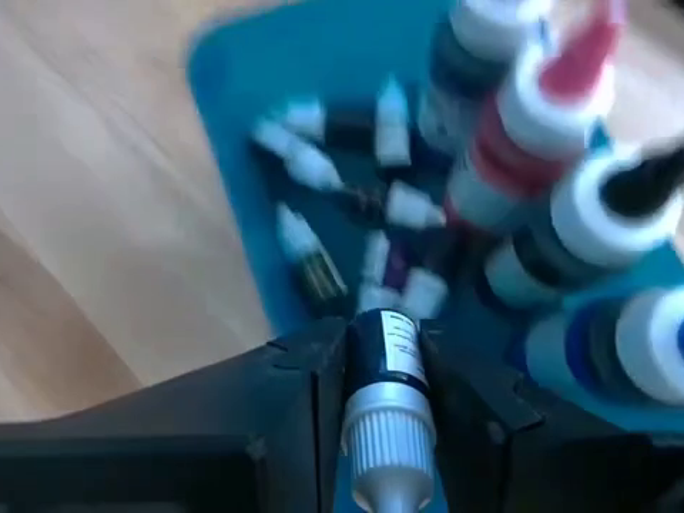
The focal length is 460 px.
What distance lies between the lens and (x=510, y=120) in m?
0.13

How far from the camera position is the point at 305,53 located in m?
0.20

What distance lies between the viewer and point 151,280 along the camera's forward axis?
0.21 meters

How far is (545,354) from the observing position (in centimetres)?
15.2

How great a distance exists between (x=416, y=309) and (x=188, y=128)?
14.3cm

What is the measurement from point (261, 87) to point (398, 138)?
64mm

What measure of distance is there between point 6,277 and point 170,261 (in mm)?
79

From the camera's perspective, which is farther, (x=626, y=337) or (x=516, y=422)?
(x=626, y=337)

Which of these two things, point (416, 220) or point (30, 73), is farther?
point (30, 73)

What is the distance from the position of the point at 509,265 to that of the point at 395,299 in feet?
0.16

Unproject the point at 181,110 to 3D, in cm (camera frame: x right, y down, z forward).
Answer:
(-8.1, -7.3, 23.3)

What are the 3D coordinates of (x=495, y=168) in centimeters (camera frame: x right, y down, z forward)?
(4.8, -2.7, 14.5)

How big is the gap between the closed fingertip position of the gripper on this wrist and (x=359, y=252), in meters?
0.10

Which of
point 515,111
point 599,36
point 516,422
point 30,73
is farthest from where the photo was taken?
point 30,73

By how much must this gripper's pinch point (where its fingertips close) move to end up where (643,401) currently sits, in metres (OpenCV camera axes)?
(0.064, 0.017, 0.005)

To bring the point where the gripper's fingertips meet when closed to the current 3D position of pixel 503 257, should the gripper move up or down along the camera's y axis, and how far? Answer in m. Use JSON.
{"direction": "up", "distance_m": 0.019}

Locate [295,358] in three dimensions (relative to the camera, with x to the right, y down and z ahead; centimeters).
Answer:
(-0.7, 1.6, 7.5)

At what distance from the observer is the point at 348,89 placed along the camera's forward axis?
0.721 ft

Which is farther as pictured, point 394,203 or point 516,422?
point 394,203

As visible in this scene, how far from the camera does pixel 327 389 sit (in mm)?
72

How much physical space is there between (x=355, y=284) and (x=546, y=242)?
0.289ft

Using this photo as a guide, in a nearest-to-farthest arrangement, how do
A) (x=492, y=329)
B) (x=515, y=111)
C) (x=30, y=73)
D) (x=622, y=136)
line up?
(x=515, y=111), (x=492, y=329), (x=622, y=136), (x=30, y=73)

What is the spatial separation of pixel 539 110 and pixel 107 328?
19.2 centimetres

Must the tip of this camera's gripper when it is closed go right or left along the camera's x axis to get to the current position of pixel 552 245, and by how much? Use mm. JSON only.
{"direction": "right", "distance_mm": 48}

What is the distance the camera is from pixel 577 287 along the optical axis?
0.457ft

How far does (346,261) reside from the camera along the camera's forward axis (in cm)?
20.4

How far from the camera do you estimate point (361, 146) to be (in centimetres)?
21.2
